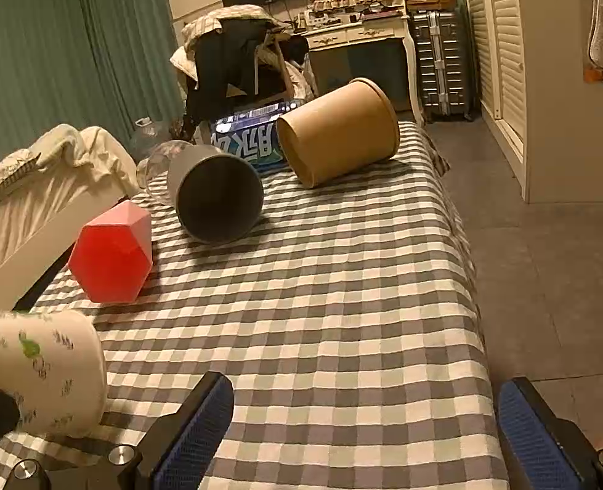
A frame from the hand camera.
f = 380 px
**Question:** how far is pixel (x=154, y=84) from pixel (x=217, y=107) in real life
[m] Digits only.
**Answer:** 1.90

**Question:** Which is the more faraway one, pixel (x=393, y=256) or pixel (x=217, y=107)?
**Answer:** pixel (x=217, y=107)

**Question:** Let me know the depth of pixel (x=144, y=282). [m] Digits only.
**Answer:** 0.27

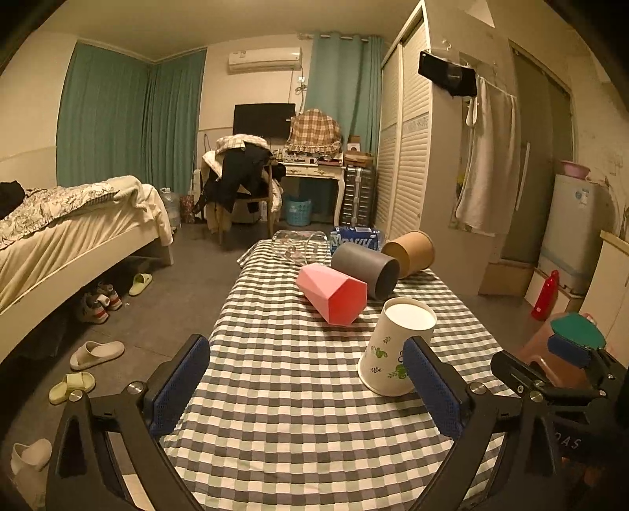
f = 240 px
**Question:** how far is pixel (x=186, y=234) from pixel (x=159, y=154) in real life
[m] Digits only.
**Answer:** 1.62

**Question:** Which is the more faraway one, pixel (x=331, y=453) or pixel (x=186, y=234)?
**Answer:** pixel (x=186, y=234)

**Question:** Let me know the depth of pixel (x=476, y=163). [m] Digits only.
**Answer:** 1.04

